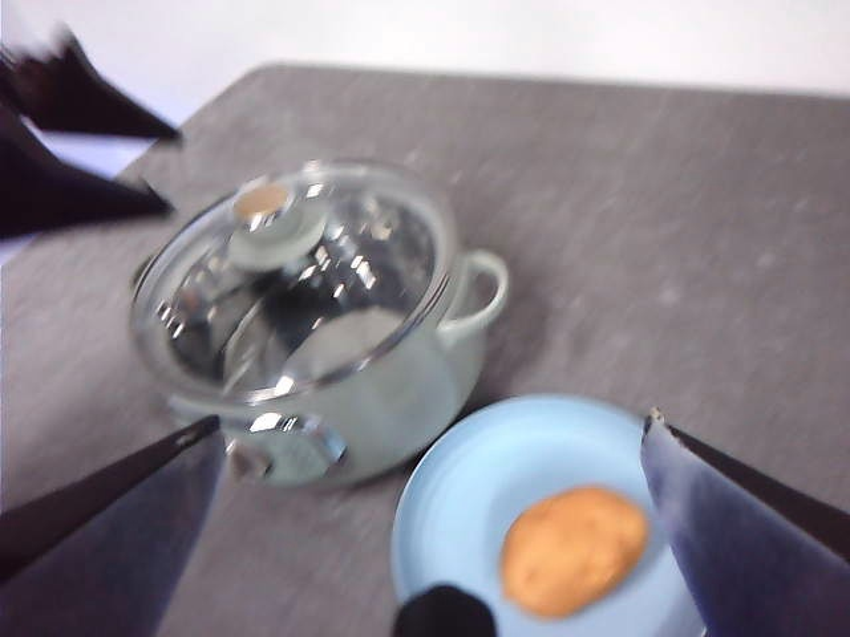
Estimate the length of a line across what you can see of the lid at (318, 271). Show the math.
True span: about 23.5 cm
Edges: (134, 333), (453, 227)
Span in pixels = sqrt((453 - 134)^2 + (333 - 227)^2) = 336 px
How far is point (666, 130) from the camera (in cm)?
65.9
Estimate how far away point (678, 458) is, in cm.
9.2
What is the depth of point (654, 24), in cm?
67.3
